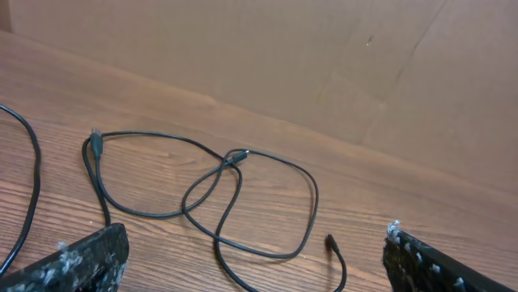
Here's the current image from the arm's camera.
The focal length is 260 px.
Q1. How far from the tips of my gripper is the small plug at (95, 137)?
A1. 31.3 cm.

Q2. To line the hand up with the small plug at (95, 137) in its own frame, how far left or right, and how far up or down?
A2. 20.5 cm left, then 6.2 cm down.

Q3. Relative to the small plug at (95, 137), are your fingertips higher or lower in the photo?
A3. Lower.

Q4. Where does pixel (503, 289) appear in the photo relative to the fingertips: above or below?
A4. Below.

